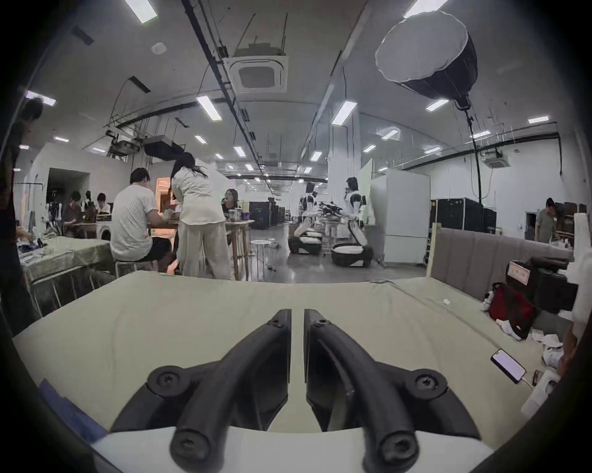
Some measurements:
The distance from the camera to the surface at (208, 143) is 240.4 in.
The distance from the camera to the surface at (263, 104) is 191.7 in.
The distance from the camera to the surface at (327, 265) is 114.1 in.
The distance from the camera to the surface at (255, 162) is 288.5 in.
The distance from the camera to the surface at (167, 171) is 207.4 in.
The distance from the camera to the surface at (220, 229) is 53.8 in.
